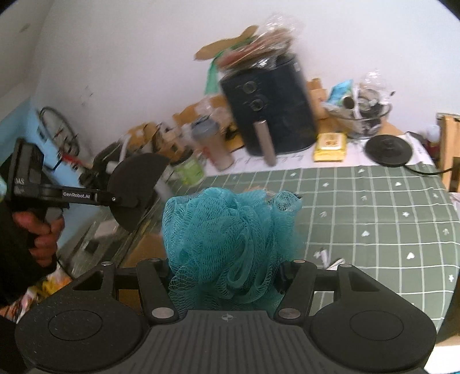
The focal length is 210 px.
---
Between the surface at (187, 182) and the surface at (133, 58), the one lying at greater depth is the surface at (133, 58).
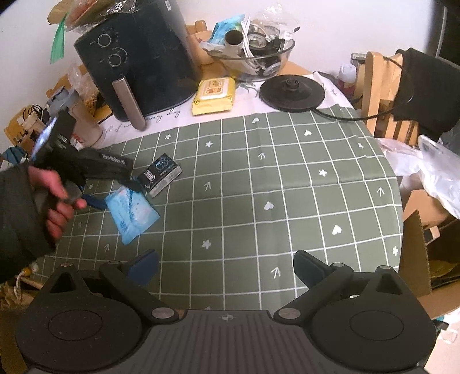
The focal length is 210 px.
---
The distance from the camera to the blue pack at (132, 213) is 34.6 cm.
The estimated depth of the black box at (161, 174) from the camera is 36.3 cm.
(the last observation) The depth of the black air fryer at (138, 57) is 35.6 cm.
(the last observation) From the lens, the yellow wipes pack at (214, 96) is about 43.2 cm away.
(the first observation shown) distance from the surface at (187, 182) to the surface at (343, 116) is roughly 54.2 cm
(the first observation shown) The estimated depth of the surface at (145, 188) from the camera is 29.0 cm.
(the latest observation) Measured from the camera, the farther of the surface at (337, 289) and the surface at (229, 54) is the surface at (229, 54).
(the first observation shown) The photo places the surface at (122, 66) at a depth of 105.4 cm.
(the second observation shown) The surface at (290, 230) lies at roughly 29.8 cm from the camera.
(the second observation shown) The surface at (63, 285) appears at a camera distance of 6.6 cm.
